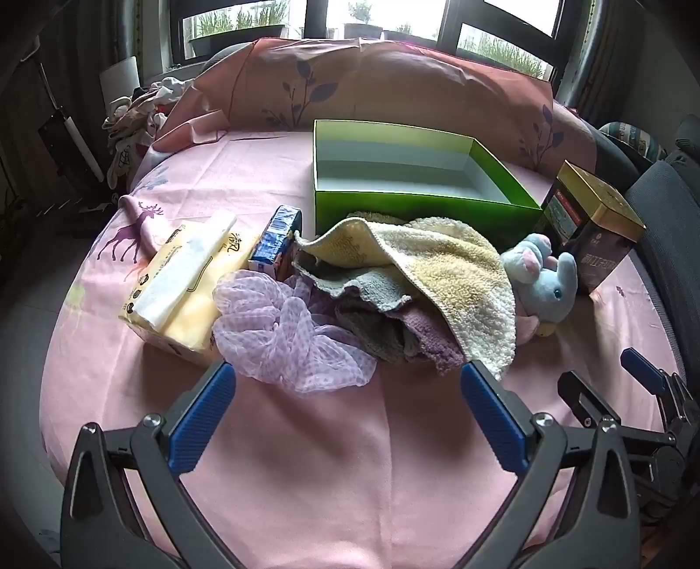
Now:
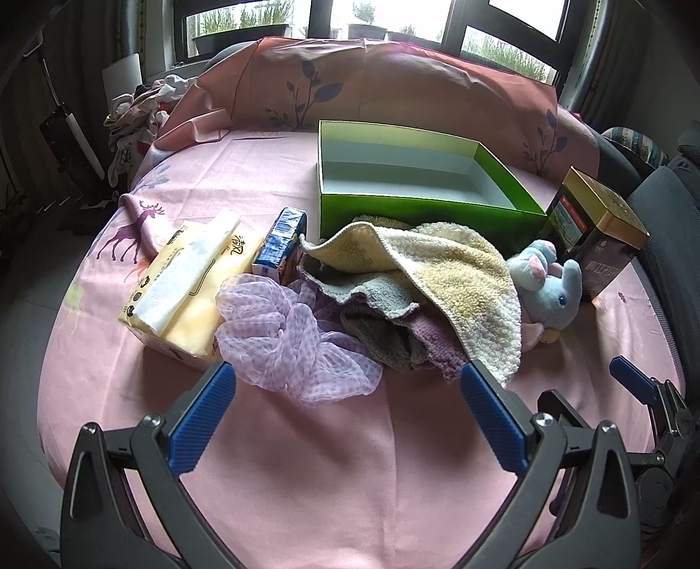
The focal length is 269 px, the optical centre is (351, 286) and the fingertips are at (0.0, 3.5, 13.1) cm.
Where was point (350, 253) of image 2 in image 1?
[344, 248]
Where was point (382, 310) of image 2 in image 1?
[375, 303]
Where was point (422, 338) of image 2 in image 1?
[414, 330]
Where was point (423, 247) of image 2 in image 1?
[416, 241]
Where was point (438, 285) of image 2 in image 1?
[430, 278]
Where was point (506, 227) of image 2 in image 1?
[501, 221]
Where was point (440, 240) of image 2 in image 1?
[432, 234]
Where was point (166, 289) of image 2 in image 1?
[165, 286]
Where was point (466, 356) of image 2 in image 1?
[458, 347]
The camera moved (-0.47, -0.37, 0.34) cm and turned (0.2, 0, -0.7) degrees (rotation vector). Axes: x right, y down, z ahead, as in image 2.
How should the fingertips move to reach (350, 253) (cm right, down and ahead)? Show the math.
Same point in image 1: (344, 248)
Lens distortion: small
Without the rotation = (344, 248) rotated by (-0.2, 0, 0.7) degrees = (344, 249)
Parallax in x = 344 - 350 = -6 px, too small to triangulate
Estimated depth ≈ 20.9 cm
Right of the camera = (x - centre x) × depth / focal length = (350 - 351) × 20.9 / 269 = -0.1 cm
Down from the camera = (y - centre y) × depth / focal length = (253 - 286) × 20.9 / 269 = -2.6 cm
From the fingertips = (right, down, depth) - fingertips = (-0.1, -2.6, 20.9) - (0.0, 3.5, 13.1) = (-0.1, -6.1, 7.8) cm
Between the fingers? no
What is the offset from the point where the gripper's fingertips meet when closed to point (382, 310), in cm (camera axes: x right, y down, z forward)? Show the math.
Same point in image 1: (375, 303)
Lens distortion: small
Without the rotation = (375, 303) rotated by (-0.2, 0, 0.7) degrees = (375, 304)
Parallax in x = 375 - 382 = -7 px, too small to triangulate
Estimated depth ≈ 17.7 cm
Right of the camera = (x - centre x) × depth / focal length = (382 - 351) × 17.7 / 269 = 2.0 cm
Down from the camera = (y - centre y) × depth / focal length = (310 - 286) × 17.7 / 269 = 1.6 cm
From the fingertips = (right, down, depth) - fingertips = (2.0, 1.6, 17.7) - (0.0, 3.5, 13.1) = (2.0, -1.9, 4.6) cm
Between the fingers? no
